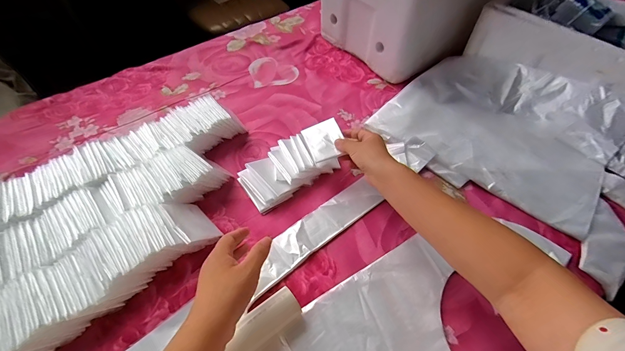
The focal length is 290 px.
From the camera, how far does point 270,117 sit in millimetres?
613

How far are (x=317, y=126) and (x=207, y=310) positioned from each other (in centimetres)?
34.5

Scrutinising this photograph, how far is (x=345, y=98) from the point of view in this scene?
65.3 centimetres

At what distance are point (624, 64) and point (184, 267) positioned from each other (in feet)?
2.527

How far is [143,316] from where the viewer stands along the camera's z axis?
1.271 feet

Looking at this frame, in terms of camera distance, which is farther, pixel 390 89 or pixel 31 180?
pixel 390 89

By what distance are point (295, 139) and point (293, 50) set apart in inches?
13.07

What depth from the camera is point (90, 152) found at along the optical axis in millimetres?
488

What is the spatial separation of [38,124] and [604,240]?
1.021 m

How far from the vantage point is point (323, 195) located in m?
0.502

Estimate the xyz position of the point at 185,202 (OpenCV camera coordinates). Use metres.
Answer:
(-0.203, 0.044, 0.470)

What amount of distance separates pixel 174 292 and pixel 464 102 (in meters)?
0.633

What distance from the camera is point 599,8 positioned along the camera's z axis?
0.593m

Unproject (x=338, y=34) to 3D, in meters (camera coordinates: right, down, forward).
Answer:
(0.066, -0.356, 0.742)

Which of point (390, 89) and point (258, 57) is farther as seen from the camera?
point (258, 57)

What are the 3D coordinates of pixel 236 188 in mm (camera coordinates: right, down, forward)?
(-131, 22, 508)

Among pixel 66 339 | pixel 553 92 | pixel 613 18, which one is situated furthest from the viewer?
pixel 613 18

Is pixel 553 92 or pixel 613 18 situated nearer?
pixel 553 92

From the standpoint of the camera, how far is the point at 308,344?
1.203 ft

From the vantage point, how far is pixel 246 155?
1.823 ft

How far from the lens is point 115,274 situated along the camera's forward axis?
0.372 m

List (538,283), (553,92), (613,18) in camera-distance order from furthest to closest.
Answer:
(613,18) → (553,92) → (538,283)

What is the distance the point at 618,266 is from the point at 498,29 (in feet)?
1.534
